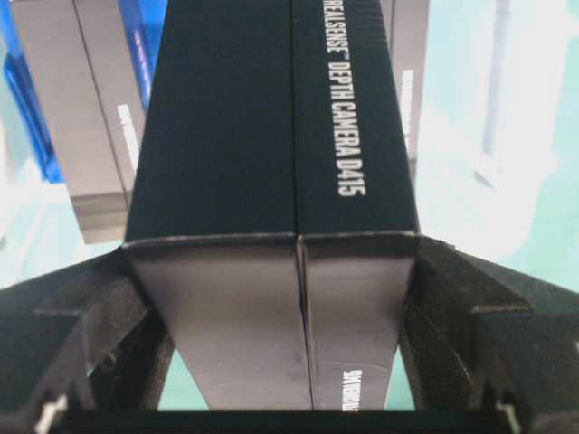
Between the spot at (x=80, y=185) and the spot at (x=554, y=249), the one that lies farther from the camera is the spot at (x=554, y=249).
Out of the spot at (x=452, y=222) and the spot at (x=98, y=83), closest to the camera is the spot at (x=98, y=83).
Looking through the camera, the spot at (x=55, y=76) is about 0.301 m away.
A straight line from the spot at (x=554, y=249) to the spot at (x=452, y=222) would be 0.273 m long.
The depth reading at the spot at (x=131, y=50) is 0.309 m.
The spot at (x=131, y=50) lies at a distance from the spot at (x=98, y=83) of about 0.025 m.
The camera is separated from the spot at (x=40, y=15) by 0.287 m.
